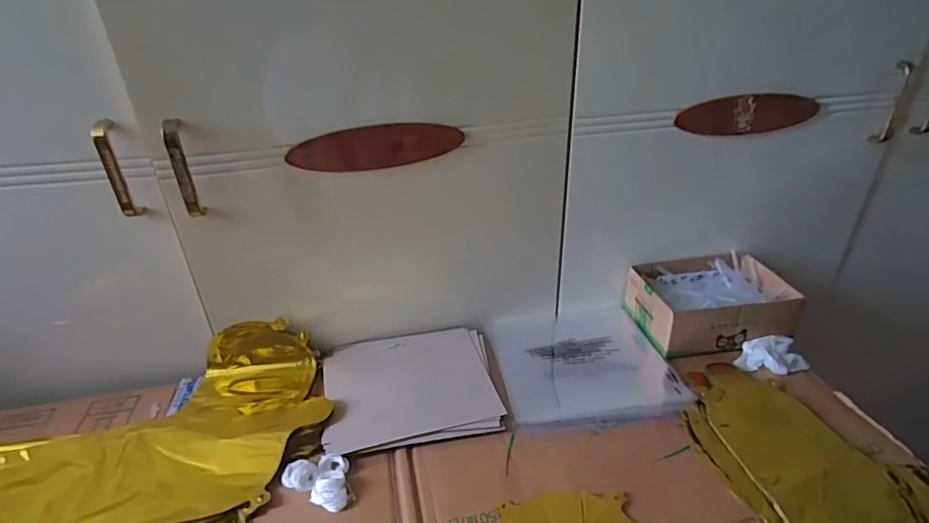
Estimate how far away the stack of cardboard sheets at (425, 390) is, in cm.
63.2
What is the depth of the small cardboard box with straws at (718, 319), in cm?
72.5
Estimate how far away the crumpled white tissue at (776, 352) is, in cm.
66.3
